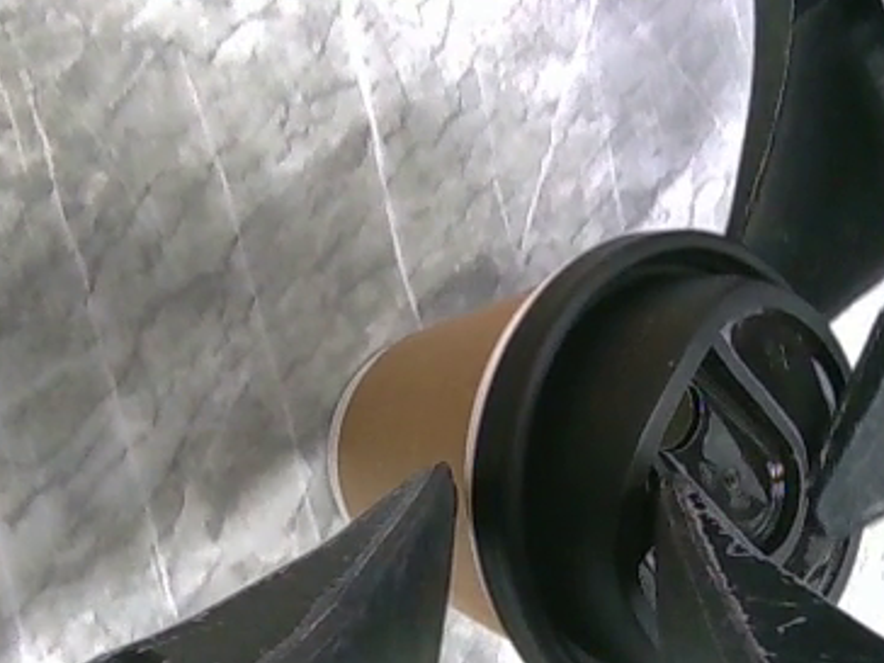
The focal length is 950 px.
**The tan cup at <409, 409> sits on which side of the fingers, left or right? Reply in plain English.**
My answer: left.

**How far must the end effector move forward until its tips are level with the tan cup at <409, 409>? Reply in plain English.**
3cm along the approach axis.

